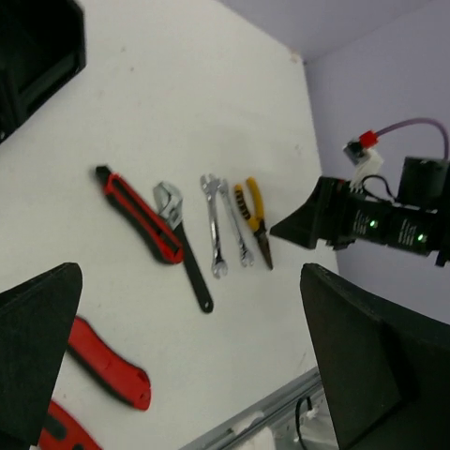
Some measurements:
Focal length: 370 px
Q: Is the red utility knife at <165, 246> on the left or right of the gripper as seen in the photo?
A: My answer: left.
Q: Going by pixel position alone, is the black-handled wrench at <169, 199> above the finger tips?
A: Yes.
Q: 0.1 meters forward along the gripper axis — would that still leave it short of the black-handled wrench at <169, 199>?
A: Yes
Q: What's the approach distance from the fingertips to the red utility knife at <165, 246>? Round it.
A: Roughly 19 centimeters ahead of the tips.
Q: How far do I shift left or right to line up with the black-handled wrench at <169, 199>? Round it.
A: From here, 4 centimeters to the left.
